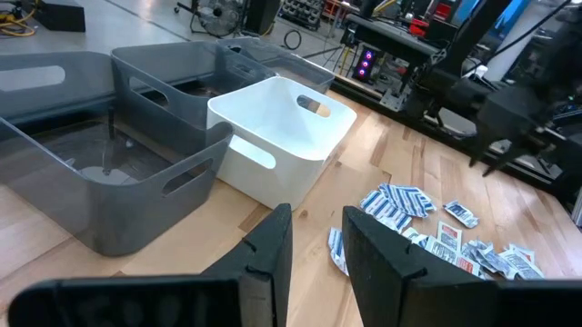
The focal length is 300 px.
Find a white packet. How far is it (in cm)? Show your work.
Location: (449, 235)
Edge pixels: (437, 231), (461, 242)
Span in the image = sqrt((461 - 437)**2 + (242 - 231)**2) = 26 px
Physical span ~ 3.6 cm
Depth = focal length * physical span / span in the image = 300 * 3.6 / 26 = 41.5 cm
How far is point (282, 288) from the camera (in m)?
0.077
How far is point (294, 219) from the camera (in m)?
0.335
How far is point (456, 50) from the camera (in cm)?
59.6
